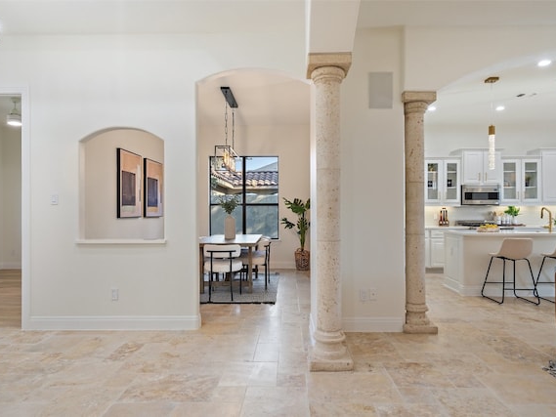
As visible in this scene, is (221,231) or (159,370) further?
(221,231)

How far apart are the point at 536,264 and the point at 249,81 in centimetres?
496

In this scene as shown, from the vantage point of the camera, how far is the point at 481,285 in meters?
4.83

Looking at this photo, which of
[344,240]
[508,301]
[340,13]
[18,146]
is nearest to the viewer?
[340,13]

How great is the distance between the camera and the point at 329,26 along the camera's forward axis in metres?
2.53

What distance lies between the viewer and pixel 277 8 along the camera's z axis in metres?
3.07

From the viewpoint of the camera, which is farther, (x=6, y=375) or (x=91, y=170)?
(x=91, y=170)

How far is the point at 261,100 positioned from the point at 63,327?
412cm

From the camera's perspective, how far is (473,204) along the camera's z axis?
6.89 m

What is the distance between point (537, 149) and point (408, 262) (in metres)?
5.67

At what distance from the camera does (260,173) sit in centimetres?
739

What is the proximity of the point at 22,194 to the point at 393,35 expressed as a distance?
14.2 ft

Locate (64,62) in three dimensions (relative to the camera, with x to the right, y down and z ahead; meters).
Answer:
(-2.31, -1.59, 3.61)

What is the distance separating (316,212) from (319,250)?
33 centimetres

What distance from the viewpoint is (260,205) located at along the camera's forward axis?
24.2ft

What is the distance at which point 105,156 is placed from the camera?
5.26 meters

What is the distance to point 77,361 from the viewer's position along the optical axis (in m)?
2.82

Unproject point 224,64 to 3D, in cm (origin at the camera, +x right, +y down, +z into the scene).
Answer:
(-57, -153, 352)

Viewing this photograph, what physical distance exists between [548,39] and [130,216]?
249 inches

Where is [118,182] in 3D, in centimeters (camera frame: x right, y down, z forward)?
(-269, -45, 563)

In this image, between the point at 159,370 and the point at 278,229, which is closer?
the point at 159,370

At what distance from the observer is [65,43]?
11.8ft

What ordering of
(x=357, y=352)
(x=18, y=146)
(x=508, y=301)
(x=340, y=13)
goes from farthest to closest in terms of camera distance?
(x=18, y=146), (x=508, y=301), (x=357, y=352), (x=340, y=13)
